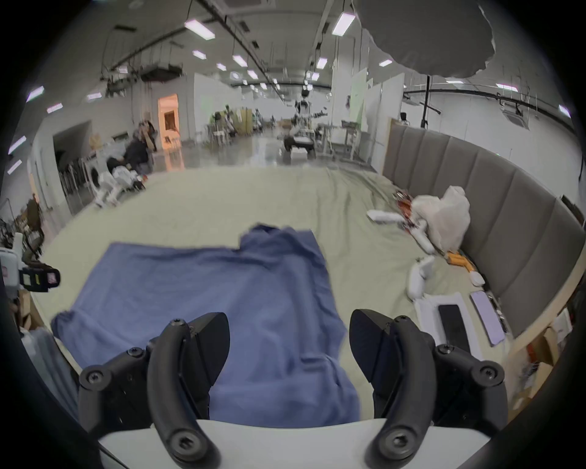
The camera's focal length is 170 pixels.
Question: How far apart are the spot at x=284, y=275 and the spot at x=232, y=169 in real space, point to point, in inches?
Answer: 32 in

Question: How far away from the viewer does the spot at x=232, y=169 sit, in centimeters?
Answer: 92 cm

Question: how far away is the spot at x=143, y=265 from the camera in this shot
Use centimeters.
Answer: 32 cm

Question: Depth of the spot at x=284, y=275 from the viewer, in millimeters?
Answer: 332 mm

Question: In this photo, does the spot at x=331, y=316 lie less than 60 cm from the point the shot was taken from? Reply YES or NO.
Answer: YES

